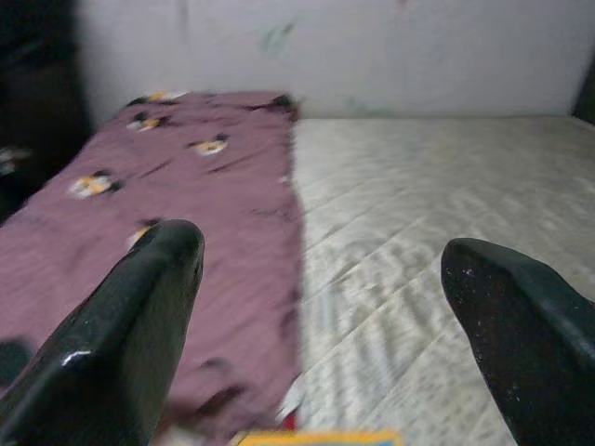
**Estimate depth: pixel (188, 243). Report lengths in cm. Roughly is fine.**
About 9 centimeters.

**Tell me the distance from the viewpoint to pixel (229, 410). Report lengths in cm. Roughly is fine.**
About 41 centimeters.

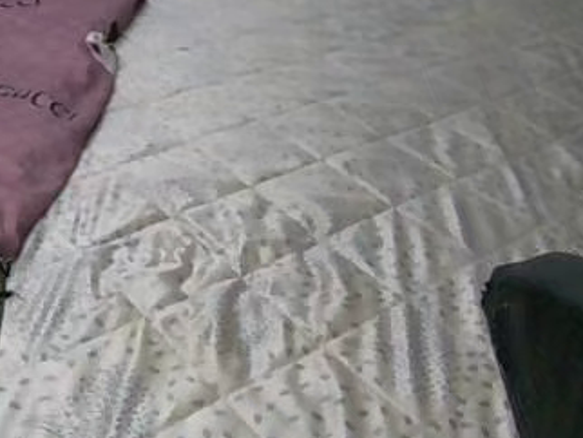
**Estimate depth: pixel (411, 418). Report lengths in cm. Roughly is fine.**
About 54 centimeters.

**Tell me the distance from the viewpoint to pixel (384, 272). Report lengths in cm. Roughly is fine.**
About 66 centimeters.

